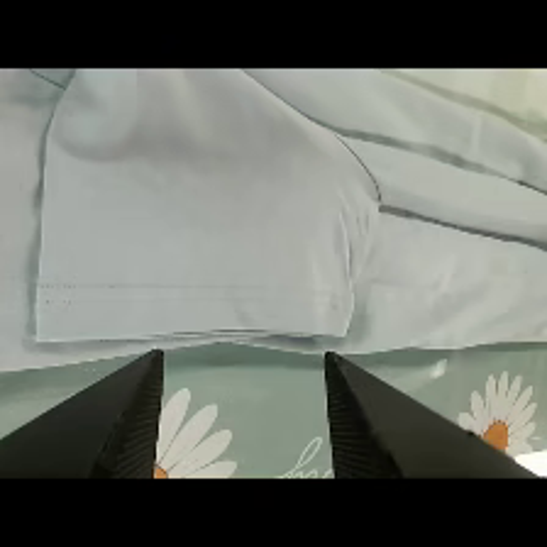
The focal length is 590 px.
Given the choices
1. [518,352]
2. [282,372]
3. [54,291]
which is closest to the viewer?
[54,291]

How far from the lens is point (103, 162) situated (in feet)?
0.87

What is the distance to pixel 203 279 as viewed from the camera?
0.998ft

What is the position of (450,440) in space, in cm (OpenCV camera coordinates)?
(2.7, 2.2, 8.1)

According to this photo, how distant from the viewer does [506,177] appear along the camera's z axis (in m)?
0.43

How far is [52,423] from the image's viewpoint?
8.3cm

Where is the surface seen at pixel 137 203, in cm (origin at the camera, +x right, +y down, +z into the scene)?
(-5.5, -3.8, 27.8)

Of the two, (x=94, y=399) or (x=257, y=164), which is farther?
(x=257, y=164)

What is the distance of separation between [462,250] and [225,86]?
0.715 ft

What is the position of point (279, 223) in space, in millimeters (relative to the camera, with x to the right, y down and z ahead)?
(14, -33, 326)

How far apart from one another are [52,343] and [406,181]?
0.779 feet

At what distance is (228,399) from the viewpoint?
0.32m

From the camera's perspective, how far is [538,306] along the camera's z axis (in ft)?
1.58

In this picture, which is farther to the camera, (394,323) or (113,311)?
(394,323)

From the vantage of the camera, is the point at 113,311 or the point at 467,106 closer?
the point at 113,311

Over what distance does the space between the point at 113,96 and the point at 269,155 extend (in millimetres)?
90

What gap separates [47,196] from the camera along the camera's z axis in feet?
0.84

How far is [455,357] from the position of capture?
435 millimetres

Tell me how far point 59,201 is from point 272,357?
5.78 inches

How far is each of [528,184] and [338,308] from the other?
0.674 ft

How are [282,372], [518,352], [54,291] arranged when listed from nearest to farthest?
[54,291] → [282,372] → [518,352]

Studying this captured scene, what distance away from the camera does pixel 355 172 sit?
351 mm

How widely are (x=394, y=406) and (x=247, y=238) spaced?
0.23m
